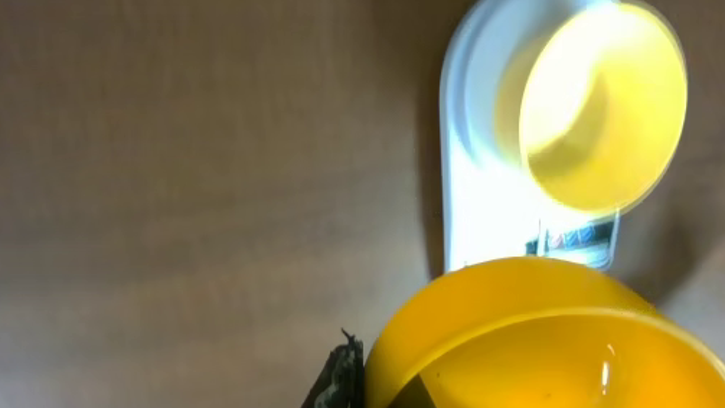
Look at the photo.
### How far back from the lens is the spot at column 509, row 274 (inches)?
3.5

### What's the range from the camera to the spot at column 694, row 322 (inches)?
18.0

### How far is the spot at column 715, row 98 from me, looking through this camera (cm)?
39.7

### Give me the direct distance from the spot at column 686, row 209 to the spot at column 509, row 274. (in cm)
42.6

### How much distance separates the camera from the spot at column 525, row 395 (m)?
0.107

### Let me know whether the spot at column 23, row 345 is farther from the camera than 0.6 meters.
no

